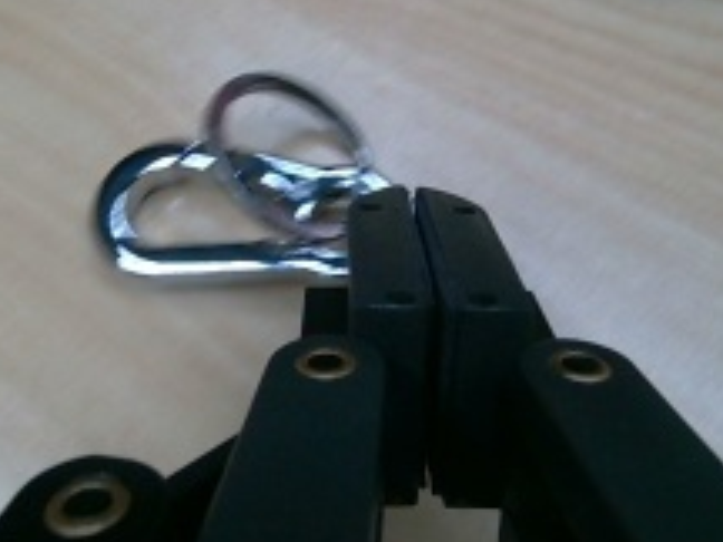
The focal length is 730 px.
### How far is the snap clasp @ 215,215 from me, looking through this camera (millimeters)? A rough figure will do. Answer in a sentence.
Seen from the camera, the snap clasp @ 215,215 lies at a depth of 117 millimeters.

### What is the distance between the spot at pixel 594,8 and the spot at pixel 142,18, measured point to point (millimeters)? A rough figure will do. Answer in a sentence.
As the crow flies, the spot at pixel 594,8 to the spot at pixel 142,18 is 85 millimeters.

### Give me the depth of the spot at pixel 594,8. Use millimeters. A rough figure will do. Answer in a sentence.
The range from the camera to the spot at pixel 594,8 is 135 millimeters.

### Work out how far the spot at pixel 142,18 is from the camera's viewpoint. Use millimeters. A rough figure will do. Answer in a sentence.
From the lens, the spot at pixel 142,18 is about 133 millimeters away.

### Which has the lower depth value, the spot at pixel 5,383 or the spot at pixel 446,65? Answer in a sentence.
Depth-wise, of the spot at pixel 5,383 and the spot at pixel 446,65, the nearer is the spot at pixel 5,383.

